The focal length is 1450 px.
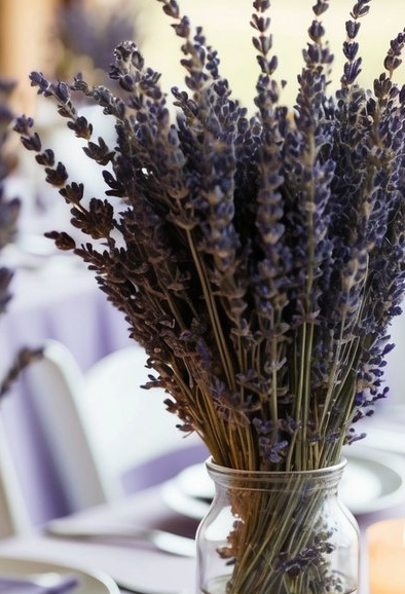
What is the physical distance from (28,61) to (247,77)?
105 centimetres

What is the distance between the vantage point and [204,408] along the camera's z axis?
96 centimetres

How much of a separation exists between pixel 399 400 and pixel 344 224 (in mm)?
2184

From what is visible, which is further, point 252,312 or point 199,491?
point 199,491

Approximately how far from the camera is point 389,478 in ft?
5.21

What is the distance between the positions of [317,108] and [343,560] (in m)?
0.30

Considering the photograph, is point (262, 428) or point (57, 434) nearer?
point (262, 428)

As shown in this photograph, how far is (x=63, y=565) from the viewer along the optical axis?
1298 mm

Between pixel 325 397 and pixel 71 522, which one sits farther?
pixel 71 522

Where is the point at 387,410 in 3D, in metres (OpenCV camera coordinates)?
(0.27, 0.16, 2.09)

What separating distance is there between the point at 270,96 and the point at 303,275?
0.36 feet

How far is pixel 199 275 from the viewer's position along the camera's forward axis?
91cm

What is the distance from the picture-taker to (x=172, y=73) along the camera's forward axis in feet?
21.6

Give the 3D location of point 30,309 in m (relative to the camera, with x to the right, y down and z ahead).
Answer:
(-0.32, 0.02, 2.70)

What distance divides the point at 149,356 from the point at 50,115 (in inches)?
156

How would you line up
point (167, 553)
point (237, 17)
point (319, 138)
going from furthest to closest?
1. point (237, 17)
2. point (167, 553)
3. point (319, 138)

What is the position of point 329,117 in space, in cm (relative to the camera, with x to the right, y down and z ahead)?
(8, -12, 94)

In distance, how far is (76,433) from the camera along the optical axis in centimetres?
193

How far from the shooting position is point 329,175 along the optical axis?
86 cm

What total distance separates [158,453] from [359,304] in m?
1.19

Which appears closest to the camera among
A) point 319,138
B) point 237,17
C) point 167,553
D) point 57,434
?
point 319,138

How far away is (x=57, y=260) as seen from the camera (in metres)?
3.26

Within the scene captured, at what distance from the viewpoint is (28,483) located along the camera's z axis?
2229 millimetres
